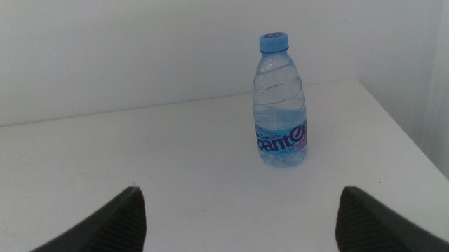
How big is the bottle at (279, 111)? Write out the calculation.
True size ≈ 16.5 cm
Endpoints: (275, 33), (282, 166)
Size in pixels = √((282 − 275)² + (166 − 33)²) = 133 px
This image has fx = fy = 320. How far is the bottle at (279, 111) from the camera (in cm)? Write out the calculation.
Depth = focal length × true size ÷ size in pixels = 320 × 16.5 ÷ 133 = 39.7 cm
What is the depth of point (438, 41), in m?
0.557
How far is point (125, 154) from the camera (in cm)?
50.2
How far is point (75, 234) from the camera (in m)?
0.083
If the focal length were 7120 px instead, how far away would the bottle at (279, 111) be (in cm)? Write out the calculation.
Depth = focal length × true size ÷ size in pixels = 7120 × 16.5 ÷ 133 = 883.3 cm
